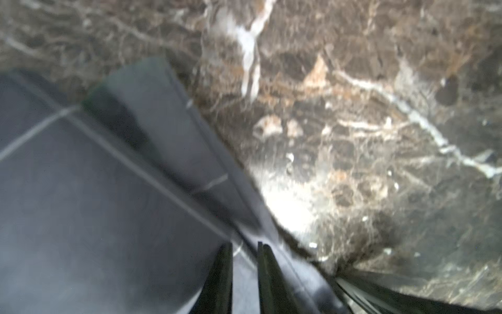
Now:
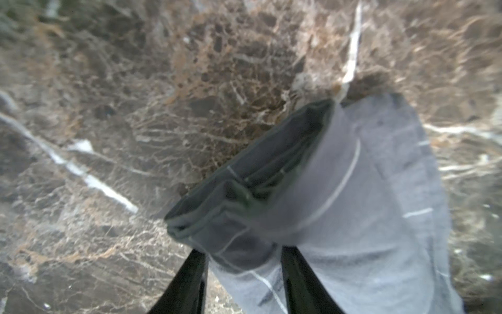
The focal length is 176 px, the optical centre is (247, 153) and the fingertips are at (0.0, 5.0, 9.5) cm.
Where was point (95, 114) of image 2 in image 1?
out of view
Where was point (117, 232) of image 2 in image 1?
out of view
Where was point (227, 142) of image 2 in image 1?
[139, 37]
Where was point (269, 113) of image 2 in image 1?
[188, 14]
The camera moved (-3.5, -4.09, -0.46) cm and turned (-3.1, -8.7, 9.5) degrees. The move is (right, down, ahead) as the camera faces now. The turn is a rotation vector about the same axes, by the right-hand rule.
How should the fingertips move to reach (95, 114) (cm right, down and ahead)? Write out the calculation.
Same point in image 1: out of view, so can't triangulate
Estimated depth ~ 8.3 cm
Right of the camera ~ -7.3 cm
Down from the camera ~ -1.7 cm
Offset = (right, down, depth) - fingertips = (-7.3, -1.7, 8.3) - (0.0, 5.0, 9.5) = (-7.3, -6.7, -1.2) cm
Would closing now pinch that exact spot? no
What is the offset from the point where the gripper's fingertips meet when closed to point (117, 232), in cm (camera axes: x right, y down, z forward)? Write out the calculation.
Same point in image 1: out of view, so can't triangulate
Estimated depth ~ 10.6 cm
Right of the camera ~ -7.9 cm
Down from the camera ~ 4.4 cm
Offset = (right, down, depth) - fingertips = (-7.9, 4.4, 10.6) - (0.0, 5.0, 9.5) = (-7.9, -0.6, 1.1) cm
Would closing now pinch that exact spot? no
